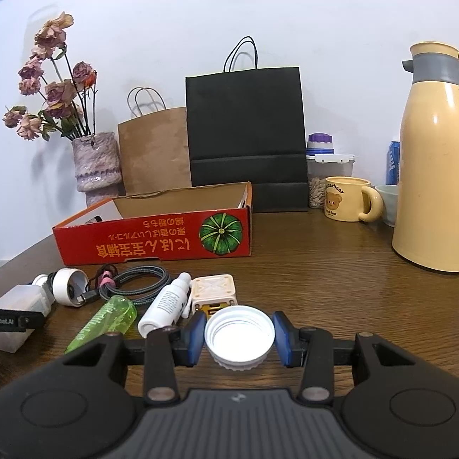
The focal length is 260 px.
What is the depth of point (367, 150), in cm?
60.9
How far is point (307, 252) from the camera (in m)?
0.372
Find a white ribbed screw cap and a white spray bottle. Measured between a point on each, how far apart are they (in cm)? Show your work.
White ribbed screw cap: pixel (239, 335), depth ≈ 12.5 cm
White spray bottle: pixel (165, 307), depth ≈ 22.3 cm
Offset in the image plane ≈ 6.6 cm
Depth offset = 22.3 − 12.5 = 9.8 cm
Total distance = √(offset in the image plane² + depth offset²) = √(6.6² + 9.8²) = 11.8 cm
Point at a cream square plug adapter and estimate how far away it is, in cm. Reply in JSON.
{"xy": [213, 293], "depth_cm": 22.9}
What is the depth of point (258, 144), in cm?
53.1
